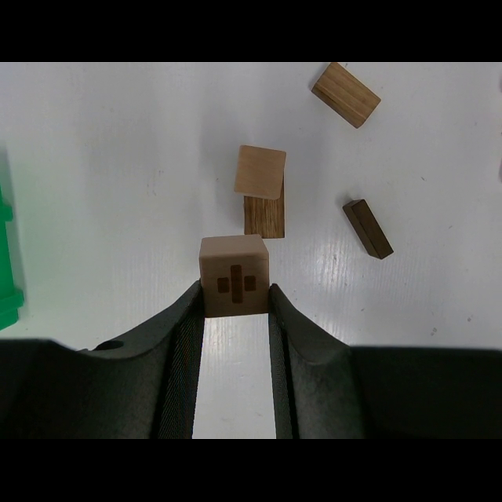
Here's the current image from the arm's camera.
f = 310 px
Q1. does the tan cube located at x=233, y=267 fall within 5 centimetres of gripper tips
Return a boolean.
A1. True

